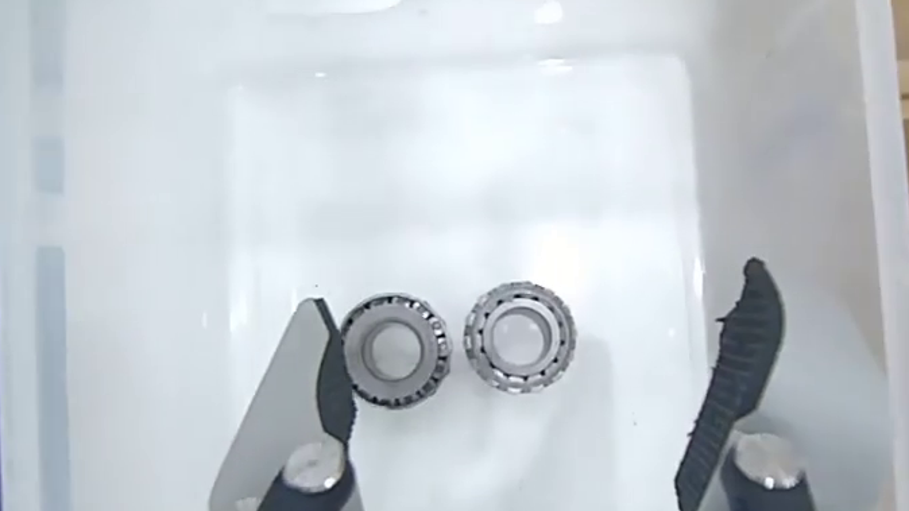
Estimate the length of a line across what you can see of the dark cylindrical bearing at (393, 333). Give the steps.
Actual size ~ 3.7 cm
Endpoints: (386, 294), (408, 405)
Apparent size = sqrt((408 - 386)**2 + (405 - 294)**2) = 113 px
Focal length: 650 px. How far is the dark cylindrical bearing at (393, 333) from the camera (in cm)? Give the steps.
Distance from the camera = focal length * actual size / apparent size = 650 * 3.7 / 113 = 21.3 cm
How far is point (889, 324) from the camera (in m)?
0.13
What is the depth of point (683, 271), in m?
0.23
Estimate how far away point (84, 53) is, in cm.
16.6
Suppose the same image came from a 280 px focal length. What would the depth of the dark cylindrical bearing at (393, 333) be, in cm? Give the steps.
Distance from the camera = focal length * actual size / apparent size = 280 * 3.7 / 113 = 9.2 cm
